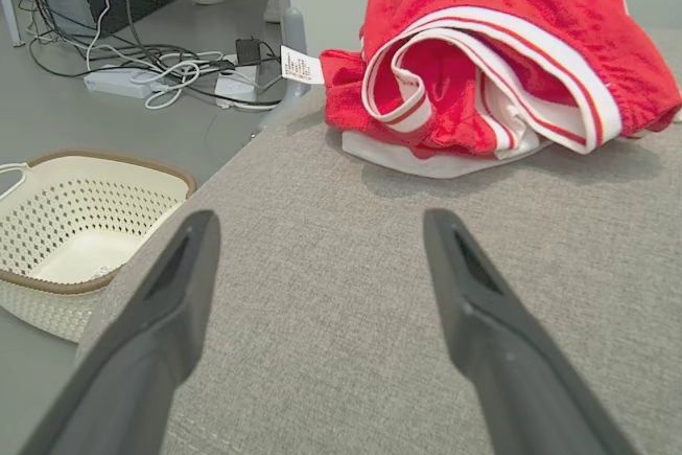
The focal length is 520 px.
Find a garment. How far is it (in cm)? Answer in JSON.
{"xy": [501, 50], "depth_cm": 26.3}
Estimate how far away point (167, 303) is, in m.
0.081
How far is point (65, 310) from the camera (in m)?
0.534
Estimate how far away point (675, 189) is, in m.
0.250
